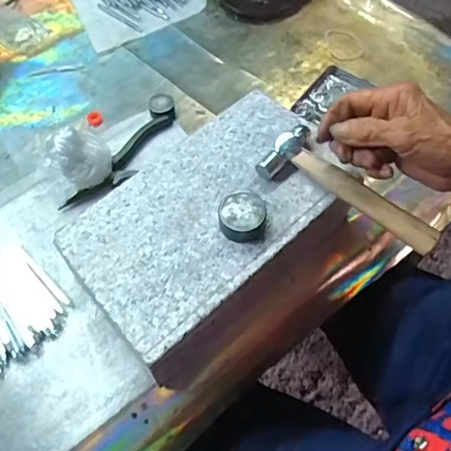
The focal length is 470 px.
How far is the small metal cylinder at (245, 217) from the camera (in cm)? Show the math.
Opposite edges: (242, 190), (242, 243)
Physical size across the view ≈ 4.3 cm
Size in the image = 243 - 190 = 53 px
Distance from the camera = focal length × physical size / size in the image = 470 × 4.3 / 53 = 38.1 cm
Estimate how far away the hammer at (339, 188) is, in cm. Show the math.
Opposite edges: (269, 152), (440, 234)
Physical size across the view ≈ 15.6 cm
Size in the image = √((440 - 269)² + (234 - 152)²) = 190 px
Distance from the camera = focal length × physical size / size in the image = 470 × 15.6 / 190 = 38.6 cm
